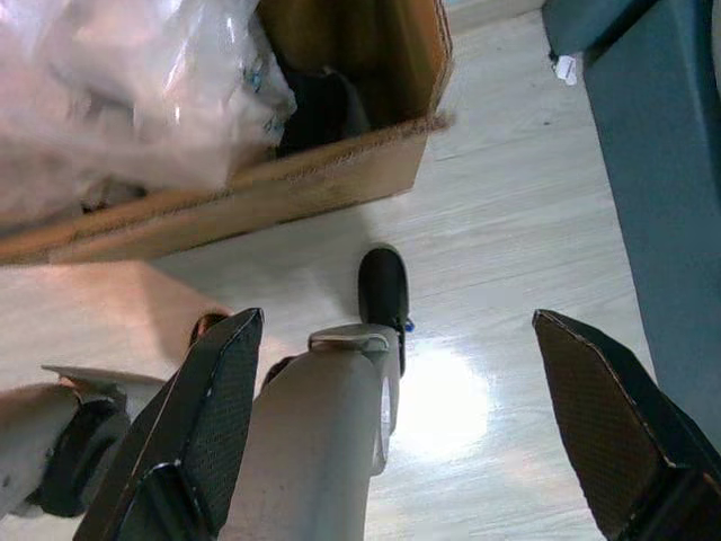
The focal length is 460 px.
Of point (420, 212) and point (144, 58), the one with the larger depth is point (420, 212).
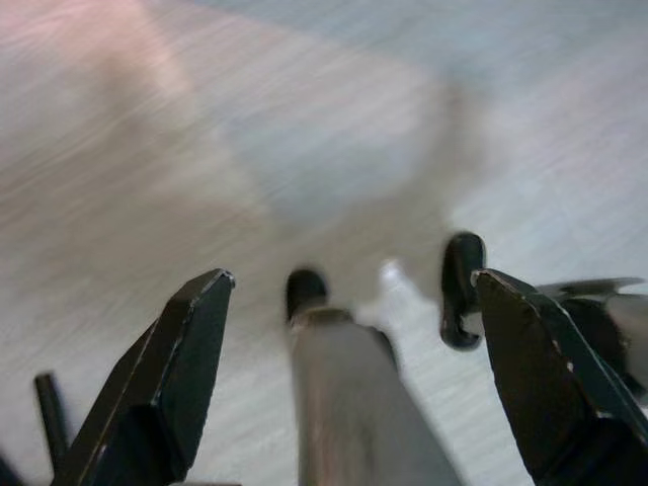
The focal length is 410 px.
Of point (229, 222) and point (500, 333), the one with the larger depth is point (229, 222).
